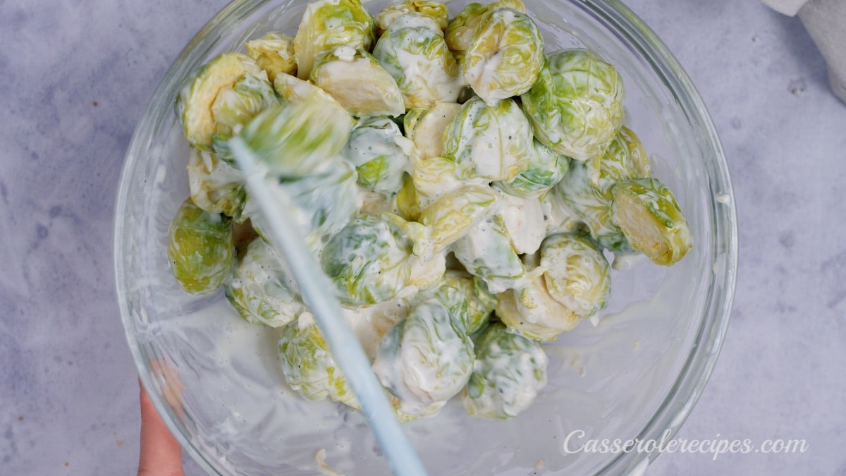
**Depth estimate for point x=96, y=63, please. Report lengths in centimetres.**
Roughly 43.8 centimetres

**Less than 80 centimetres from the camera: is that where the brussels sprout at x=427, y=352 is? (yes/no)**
Yes

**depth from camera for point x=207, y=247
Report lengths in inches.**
Roughly 14.5 inches

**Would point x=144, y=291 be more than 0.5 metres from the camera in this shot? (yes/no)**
No

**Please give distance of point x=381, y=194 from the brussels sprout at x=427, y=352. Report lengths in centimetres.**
Roughly 5.6 centimetres

